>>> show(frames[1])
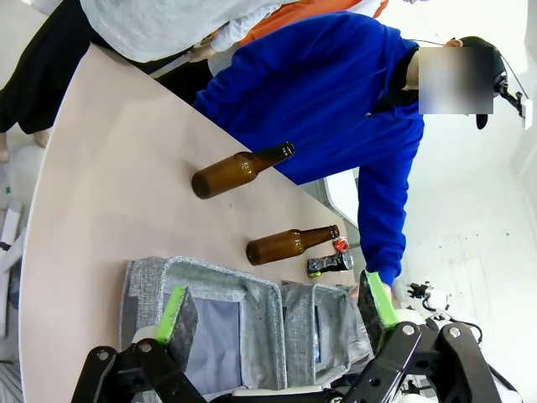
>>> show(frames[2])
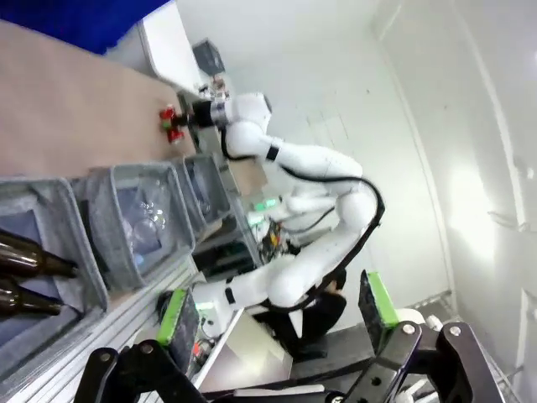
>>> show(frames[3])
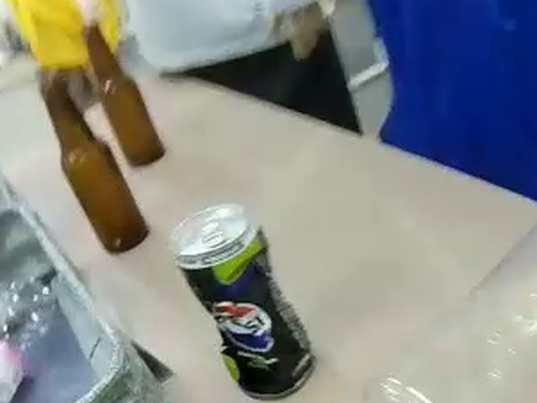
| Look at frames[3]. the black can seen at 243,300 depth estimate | 0.401 meters. |
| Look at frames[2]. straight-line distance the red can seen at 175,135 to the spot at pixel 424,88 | 2.630 meters. |
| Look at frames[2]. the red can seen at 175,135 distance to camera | 0.950 meters. |
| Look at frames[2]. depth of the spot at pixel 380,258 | 3.644 meters. |
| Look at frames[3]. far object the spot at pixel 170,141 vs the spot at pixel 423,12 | The spot at pixel 170,141. |
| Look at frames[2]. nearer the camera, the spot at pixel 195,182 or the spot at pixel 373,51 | The spot at pixel 195,182. |
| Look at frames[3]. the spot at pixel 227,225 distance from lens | 0.401 meters. |
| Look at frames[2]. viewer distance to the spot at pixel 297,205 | 2.238 meters. |
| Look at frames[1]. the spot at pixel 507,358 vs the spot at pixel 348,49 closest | The spot at pixel 348,49. |
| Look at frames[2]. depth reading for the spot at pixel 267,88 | 3.455 meters. |
